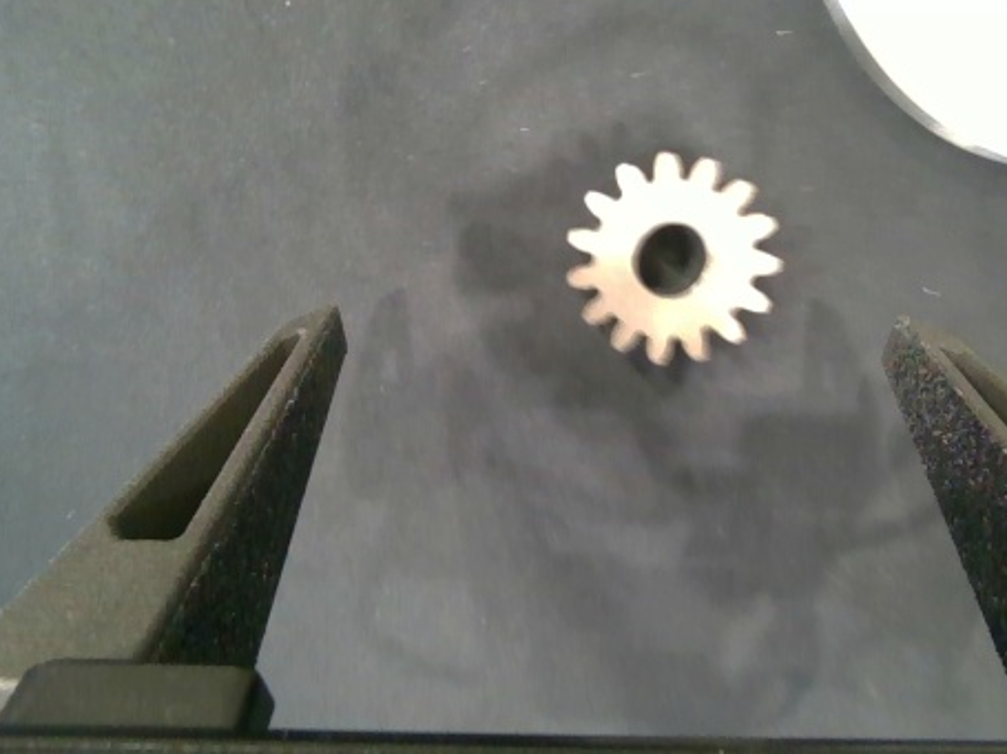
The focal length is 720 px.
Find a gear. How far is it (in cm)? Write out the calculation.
Location: (671, 270)
Opposite edges: (615, 320), (743, 182)
Apparent size = √((743 − 615)² + (320 − 182)²) = 188 px
Real size ≈ 3.7 cm
Distance = focal length × real size ÷ apparent size = 720 × 3.7 ÷ 188 = 14.2 cm
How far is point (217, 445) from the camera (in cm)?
9.4
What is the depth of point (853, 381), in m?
0.176
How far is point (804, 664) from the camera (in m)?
0.194
